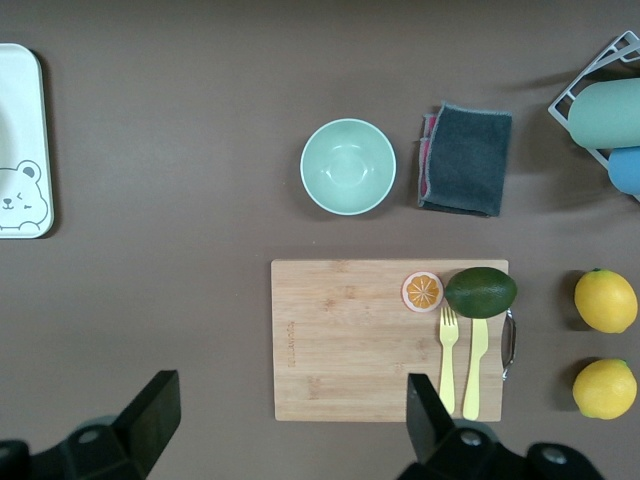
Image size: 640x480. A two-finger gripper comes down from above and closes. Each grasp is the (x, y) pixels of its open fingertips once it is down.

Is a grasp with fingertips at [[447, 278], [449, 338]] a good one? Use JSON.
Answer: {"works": false, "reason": "slips"}

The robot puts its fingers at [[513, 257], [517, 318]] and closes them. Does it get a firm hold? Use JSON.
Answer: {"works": false, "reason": "slips"}

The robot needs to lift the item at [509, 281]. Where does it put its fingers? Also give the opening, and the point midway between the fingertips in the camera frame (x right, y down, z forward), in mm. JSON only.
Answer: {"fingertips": [[477, 259], [479, 321]], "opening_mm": 83, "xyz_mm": [204, 64, 504]}

